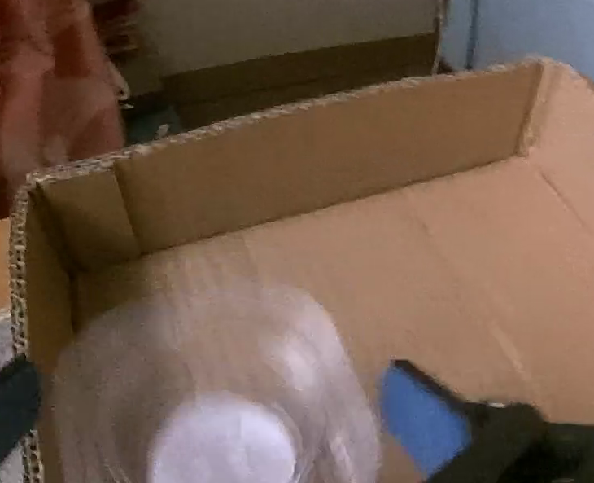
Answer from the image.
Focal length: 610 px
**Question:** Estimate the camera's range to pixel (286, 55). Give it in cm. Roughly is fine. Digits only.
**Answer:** 123

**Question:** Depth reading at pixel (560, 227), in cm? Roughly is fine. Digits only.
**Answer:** 28

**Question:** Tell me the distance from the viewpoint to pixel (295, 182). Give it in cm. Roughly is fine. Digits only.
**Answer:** 27

